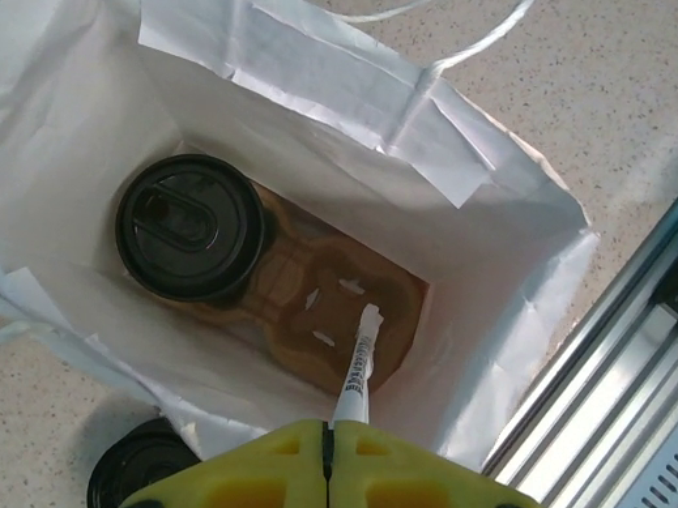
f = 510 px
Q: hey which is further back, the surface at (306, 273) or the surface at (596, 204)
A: surface at (596, 204)
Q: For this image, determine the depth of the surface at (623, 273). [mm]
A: 437
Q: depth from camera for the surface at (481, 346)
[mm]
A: 182
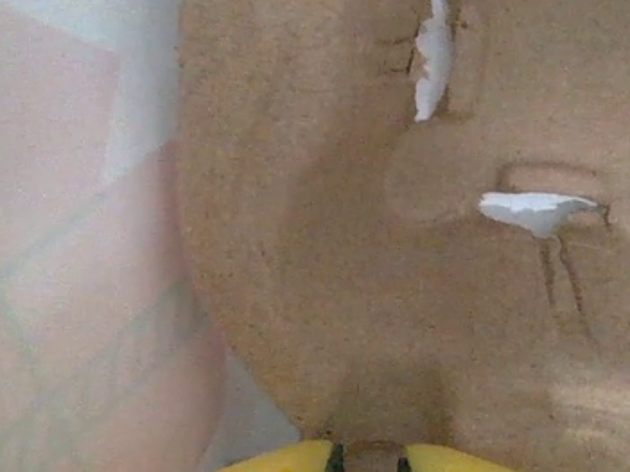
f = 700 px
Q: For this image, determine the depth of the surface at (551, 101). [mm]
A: 111
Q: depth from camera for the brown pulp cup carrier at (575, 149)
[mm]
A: 113
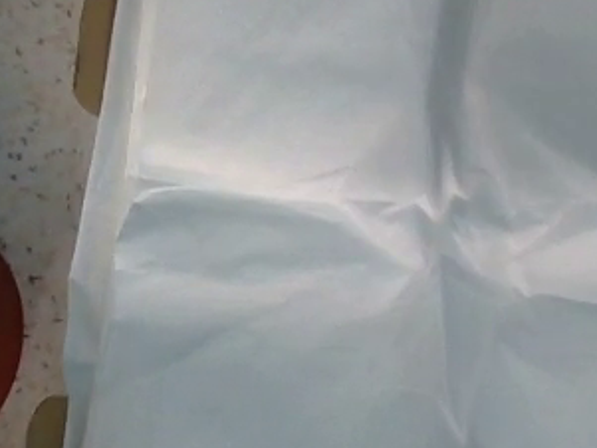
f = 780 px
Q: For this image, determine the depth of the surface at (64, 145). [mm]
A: 292
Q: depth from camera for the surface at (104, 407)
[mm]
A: 213
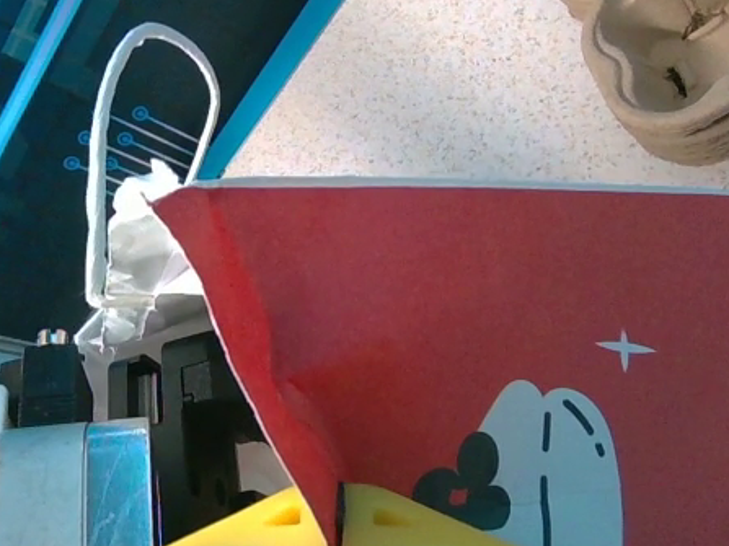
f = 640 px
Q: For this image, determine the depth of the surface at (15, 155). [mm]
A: 689
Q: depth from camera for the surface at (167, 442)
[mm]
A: 151
